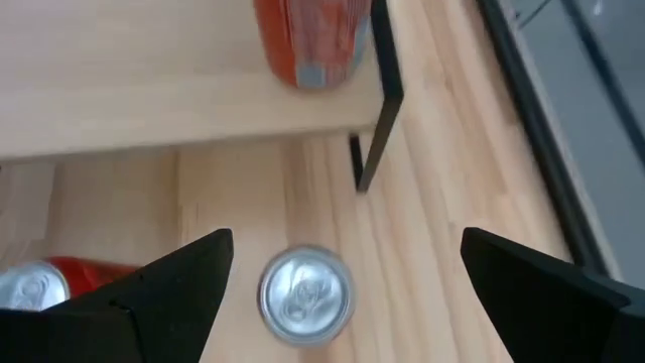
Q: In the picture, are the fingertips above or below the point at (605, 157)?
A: below
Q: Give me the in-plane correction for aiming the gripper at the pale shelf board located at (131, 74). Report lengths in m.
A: left 0.145; up 0.048
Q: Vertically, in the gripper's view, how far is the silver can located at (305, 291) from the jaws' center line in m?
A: down 0.081
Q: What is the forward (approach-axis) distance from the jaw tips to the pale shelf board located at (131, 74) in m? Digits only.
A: 0.148
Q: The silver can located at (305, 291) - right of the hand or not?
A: no
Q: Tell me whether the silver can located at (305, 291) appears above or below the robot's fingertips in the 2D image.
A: below
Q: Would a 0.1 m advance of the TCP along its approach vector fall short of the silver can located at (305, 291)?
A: no
